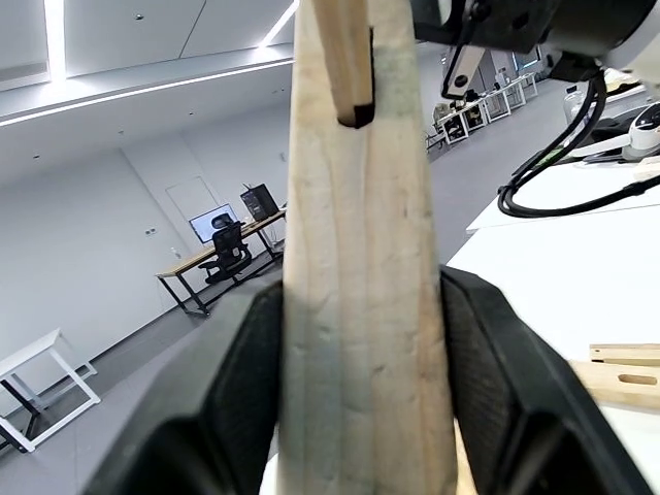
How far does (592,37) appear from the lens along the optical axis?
0.505ft

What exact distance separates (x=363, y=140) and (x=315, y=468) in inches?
3.17

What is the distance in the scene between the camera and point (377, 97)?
86mm

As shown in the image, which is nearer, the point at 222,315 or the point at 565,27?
the point at 222,315

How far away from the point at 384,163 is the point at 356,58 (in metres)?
0.024

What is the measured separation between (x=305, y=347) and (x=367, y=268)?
0.024m

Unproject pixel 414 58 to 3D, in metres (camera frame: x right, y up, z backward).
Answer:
(0.021, 0.059, -0.090)

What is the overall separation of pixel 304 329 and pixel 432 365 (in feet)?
0.101

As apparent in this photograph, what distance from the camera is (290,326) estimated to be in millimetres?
76

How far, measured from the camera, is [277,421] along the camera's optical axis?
74 millimetres

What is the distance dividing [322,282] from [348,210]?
0.064 ft

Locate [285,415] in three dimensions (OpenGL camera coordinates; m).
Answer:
(-0.013, -0.035, -0.073)

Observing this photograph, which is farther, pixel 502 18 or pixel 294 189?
pixel 502 18

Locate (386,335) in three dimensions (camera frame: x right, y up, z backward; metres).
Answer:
(0.011, -0.017, -0.073)

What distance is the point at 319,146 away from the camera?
0.277 feet

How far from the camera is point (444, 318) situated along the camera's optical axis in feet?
0.251

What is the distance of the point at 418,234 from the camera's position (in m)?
0.078

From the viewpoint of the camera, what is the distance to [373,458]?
0.225ft

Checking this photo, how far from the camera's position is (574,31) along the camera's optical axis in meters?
0.152

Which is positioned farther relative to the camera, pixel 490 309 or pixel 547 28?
pixel 547 28

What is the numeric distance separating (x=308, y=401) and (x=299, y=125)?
0.072 metres
